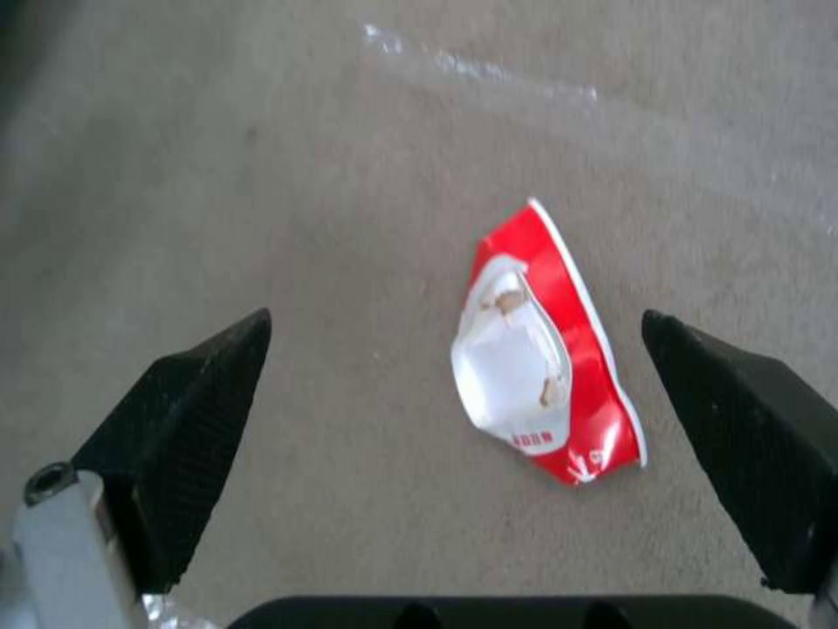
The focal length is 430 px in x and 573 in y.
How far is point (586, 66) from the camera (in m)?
0.464
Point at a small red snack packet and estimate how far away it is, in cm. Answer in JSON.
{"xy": [516, 376], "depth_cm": 32.9}
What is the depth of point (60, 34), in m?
0.501
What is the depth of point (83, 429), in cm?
37.4
